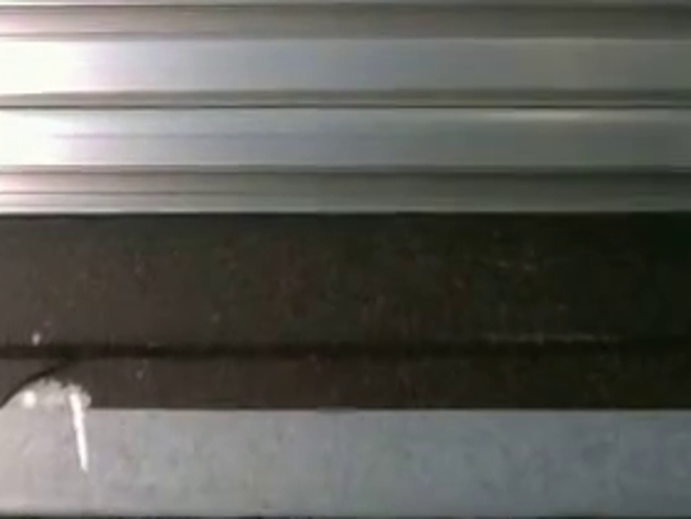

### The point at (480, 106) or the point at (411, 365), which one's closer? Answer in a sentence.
Of the point at (480, 106) and the point at (411, 365), the one nearer the lens is the point at (411, 365).

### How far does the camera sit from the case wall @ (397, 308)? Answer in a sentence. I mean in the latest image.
The estimated depth of the case wall @ (397, 308) from the camera is 0.058 metres.

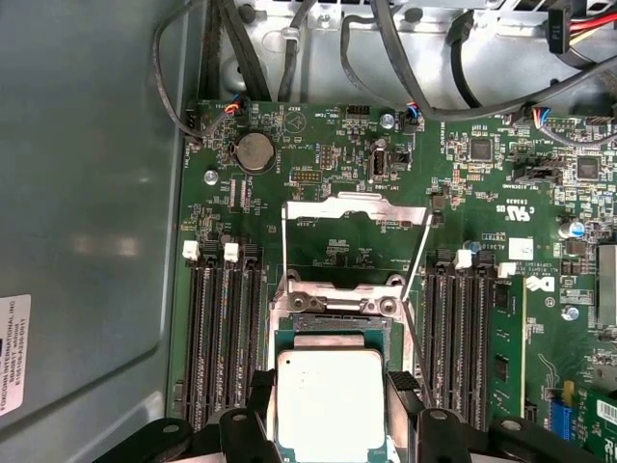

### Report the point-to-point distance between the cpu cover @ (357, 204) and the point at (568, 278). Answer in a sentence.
The actual distance between the cpu cover @ (357, 204) and the point at (568, 278) is close to 0.134 metres.

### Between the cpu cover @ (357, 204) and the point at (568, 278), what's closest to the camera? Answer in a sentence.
Checking the cpu cover @ (357, 204) against the point at (568, 278), the one with less depth is the cpu cover @ (357, 204).

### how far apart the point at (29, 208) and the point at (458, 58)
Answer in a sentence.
Taking depth into account, the point at (29, 208) and the point at (458, 58) are 0.217 metres apart.

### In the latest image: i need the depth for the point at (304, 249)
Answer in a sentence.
In camera coordinates, the point at (304, 249) has a depth of 0.205 metres.

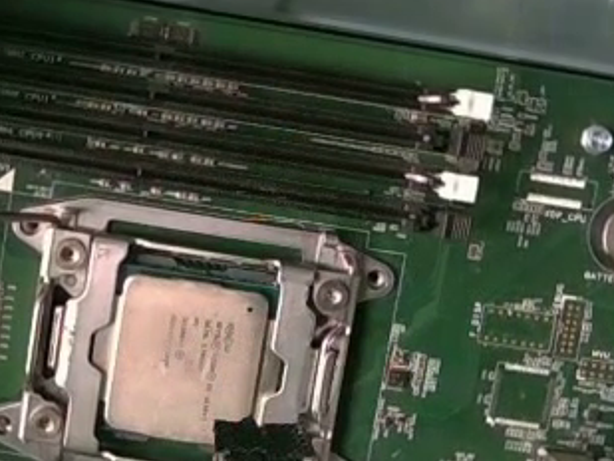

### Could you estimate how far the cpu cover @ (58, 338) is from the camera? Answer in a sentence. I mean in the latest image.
The picture puts the cpu cover @ (58, 338) at a depth of 0.206 metres.

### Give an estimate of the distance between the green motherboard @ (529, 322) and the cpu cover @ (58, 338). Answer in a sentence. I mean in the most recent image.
The direct distance between the green motherboard @ (529, 322) and the cpu cover @ (58, 338) works out to 0.127 metres.

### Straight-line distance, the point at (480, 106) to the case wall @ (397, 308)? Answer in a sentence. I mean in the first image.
The distance separating the point at (480, 106) and the case wall @ (397, 308) is roughly 0.186 metres.

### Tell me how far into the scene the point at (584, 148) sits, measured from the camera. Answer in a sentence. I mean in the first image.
The camera sees the point at (584, 148) at a depth of 0.235 metres.

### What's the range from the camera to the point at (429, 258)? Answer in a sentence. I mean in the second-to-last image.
The point at (429, 258) appears at a camera distance of 0.203 metres.

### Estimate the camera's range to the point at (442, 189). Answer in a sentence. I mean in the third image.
The point at (442, 189) is at a depth of 0.201 metres.

